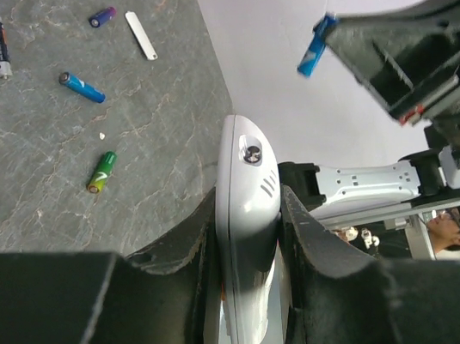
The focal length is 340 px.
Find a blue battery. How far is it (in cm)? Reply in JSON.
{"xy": [68, 81], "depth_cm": 27.2}
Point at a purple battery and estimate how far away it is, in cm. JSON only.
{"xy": [105, 15], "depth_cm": 34.4}
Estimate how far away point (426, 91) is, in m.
0.236
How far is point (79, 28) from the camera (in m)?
0.312
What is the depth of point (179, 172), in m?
0.435
